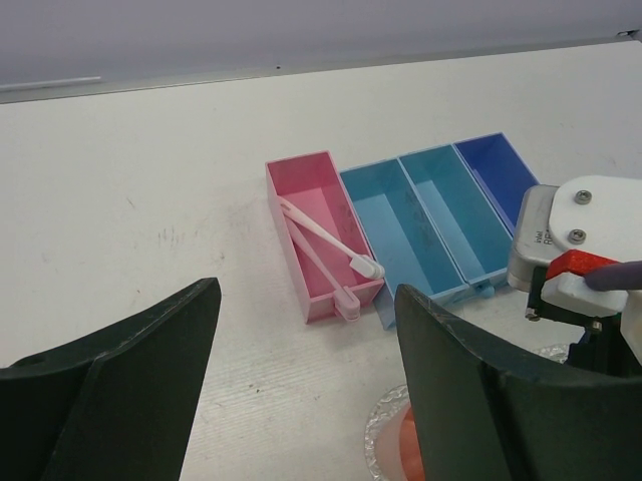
Query: How far are the spot at 516,464 and the spot at 324,187 from each other, in cm? Digits only.
Result: 44.0
Query: closer one? the spot at 504,458 / the spot at 220,366
Result: spot at 504,458
Query: For my depth test, please say which of the spot at 641,156 and the spot at 516,464 is the farther object.
Result: spot at 641,156
Query: Q: distance between the spot at 504,458 and the spot at 563,166, in cm? Digits only.
Result: 61.2
Query: Is the spot at 324,187 less than 90 cm out from the lens?
Result: yes
